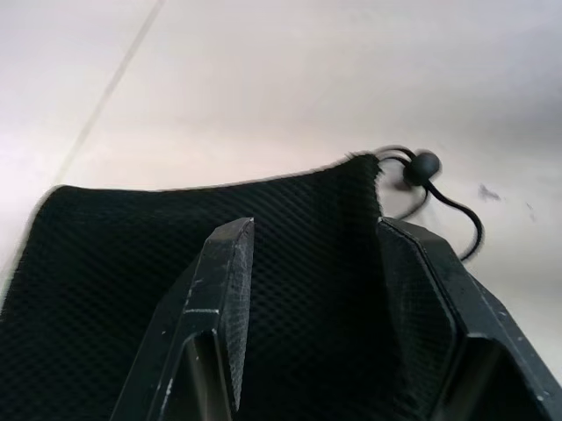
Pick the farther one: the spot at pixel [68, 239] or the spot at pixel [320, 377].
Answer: the spot at pixel [68, 239]
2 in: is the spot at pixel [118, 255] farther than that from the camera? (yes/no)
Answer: yes
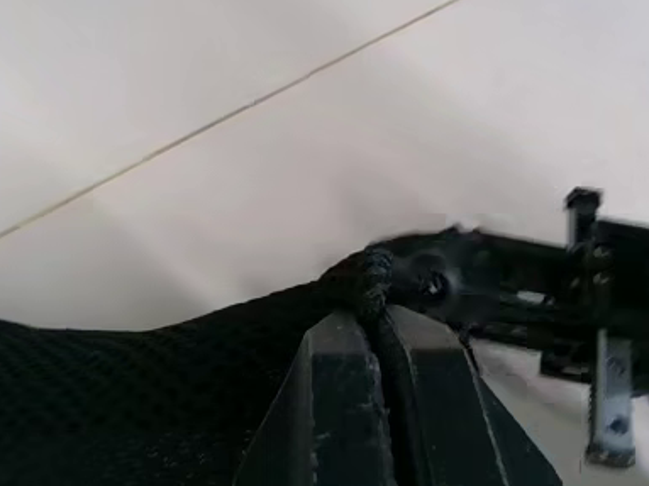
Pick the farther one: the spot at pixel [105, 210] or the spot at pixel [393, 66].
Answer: the spot at pixel [393, 66]
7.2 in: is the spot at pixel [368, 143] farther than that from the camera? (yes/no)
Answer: yes
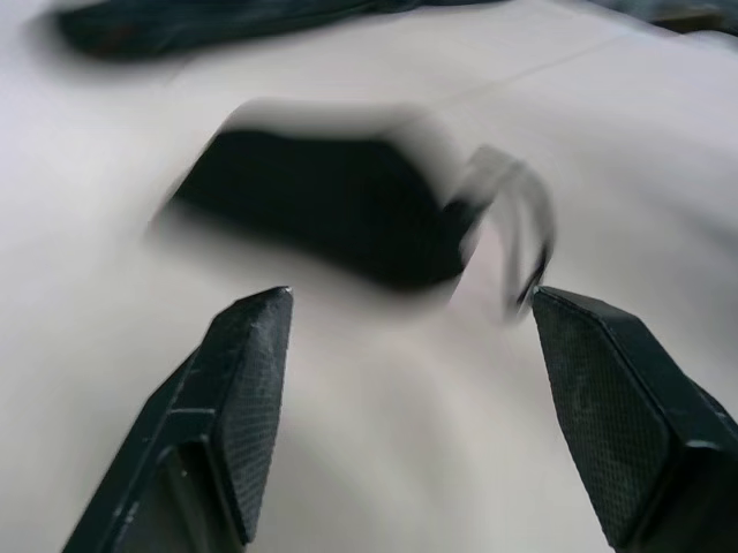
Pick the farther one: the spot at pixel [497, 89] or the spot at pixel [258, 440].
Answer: the spot at pixel [497, 89]
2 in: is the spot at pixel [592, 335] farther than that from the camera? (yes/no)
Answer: yes
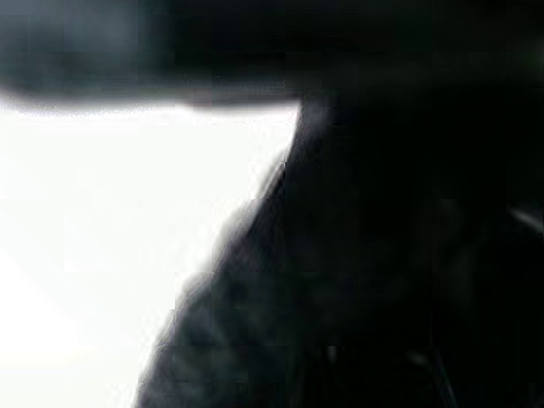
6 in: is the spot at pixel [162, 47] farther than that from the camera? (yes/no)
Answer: no
